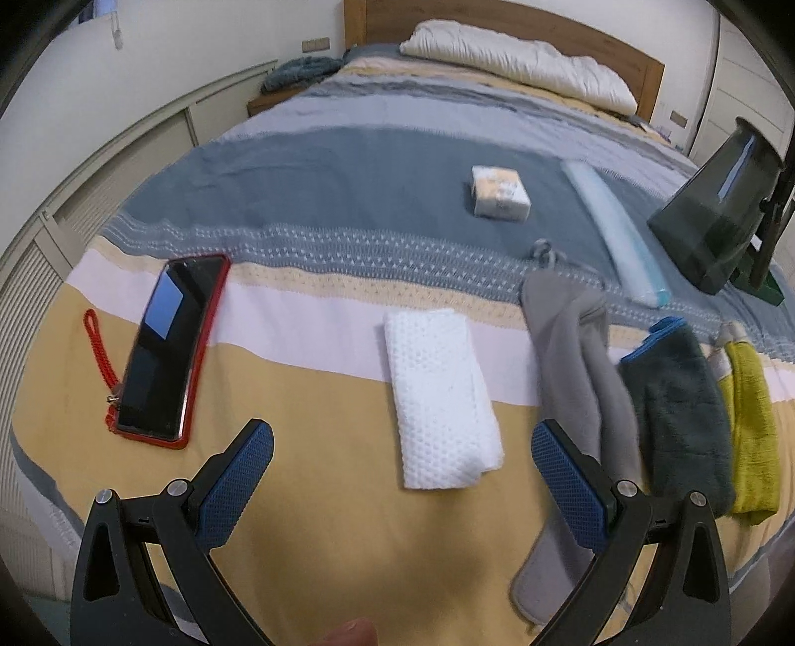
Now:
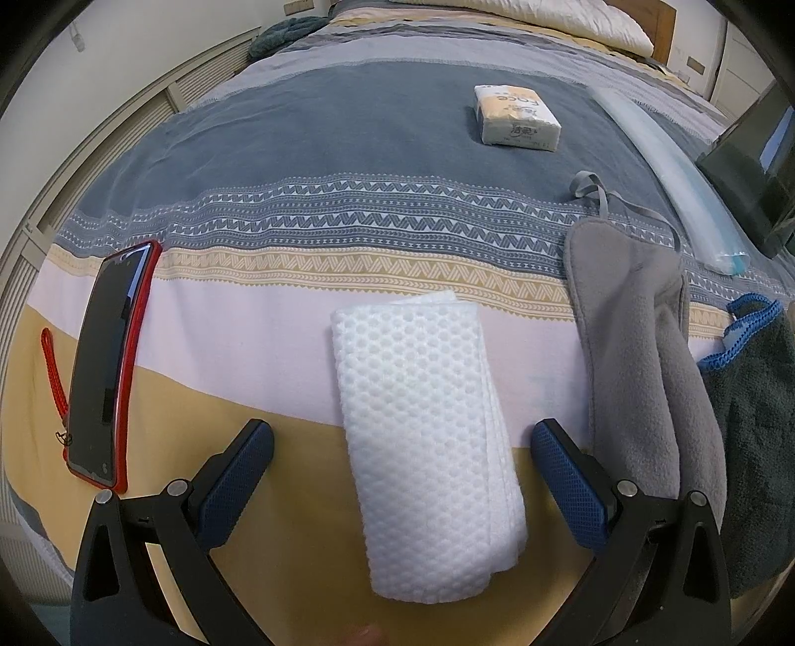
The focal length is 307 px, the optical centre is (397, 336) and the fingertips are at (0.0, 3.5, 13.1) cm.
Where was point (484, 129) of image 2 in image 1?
[476, 204]
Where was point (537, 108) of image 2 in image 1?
[515, 190]
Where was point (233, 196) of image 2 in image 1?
[296, 233]
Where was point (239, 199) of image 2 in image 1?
[302, 236]
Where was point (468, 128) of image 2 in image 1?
[464, 201]
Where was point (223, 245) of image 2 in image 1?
[295, 267]
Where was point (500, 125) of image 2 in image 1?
[487, 203]
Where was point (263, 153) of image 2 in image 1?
[313, 201]
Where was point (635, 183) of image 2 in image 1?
[581, 243]
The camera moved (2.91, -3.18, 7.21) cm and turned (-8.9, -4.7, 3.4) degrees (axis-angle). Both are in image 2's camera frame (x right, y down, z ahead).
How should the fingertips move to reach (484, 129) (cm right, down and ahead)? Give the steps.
In image 1: (476, 204)
Lens distortion: too large to triangulate
Depth by eye ≈ 15.6 cm
Right of the camera ≈ 5.5 cm
Down from the camera ≈ -13.1 cm
From the fingertips = (right, down, depth) − fingertips = (5.5, -13.1, 15.6) − (0.0, 3.5, 13.1) = (5.5, -16.6, 2.5) cm
Would closing now pinch that exact spot? no
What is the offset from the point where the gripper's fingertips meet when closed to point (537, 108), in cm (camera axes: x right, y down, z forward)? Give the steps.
In image 1: (515, 190)
Lens distortion: too large to triangulate
Depth by eye ≈ 14.7 cm
Right of the camera ≈ 9.5 cm
Down from the camera ≈ -15.3 cm
From the fingertips = (right, down, depth) − fingertips = (9.5, -15.3, 14.7) − (0.0, 3.5, 13.1) = (9.5, -18.8, 1.6) cm
Would closing now pinch that exact spot? no
